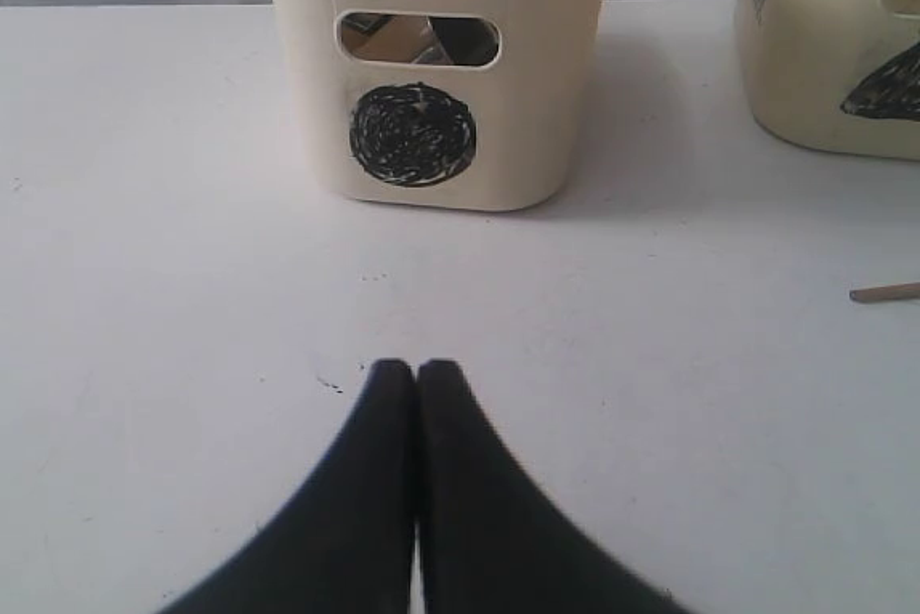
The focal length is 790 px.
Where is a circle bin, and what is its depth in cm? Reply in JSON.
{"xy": [412, 133], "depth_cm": 40.5}
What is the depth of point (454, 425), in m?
0.09
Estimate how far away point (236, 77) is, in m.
0.59
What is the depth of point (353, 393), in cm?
33.2
